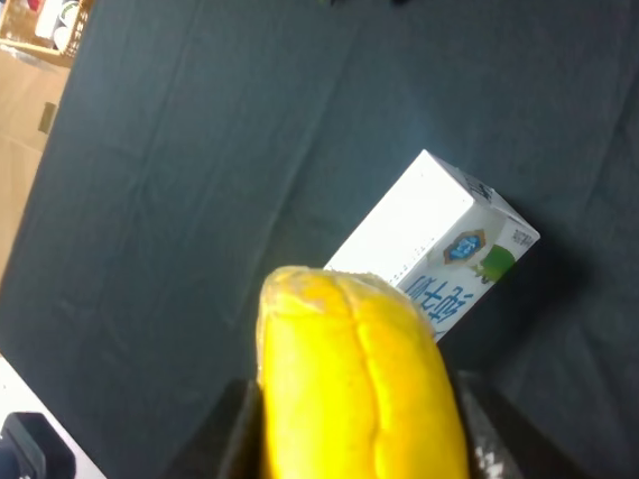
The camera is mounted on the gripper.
Which is the closer of the two, the point at (462,160) or the point at (53,10)? The point at (462,160).
Hey, which is nearer the camera, the point at (609,258) or the point at (237,242)? The point at (609,258).
How far is the point at (111,167) from me, looking through this camera? 64.1 centimeters.
Does the point at (145,476) lie beyond 100 centimeters of the camera? (yes/no) No.
Camera distance of the point at (512,238)? 32.2 centimeters.
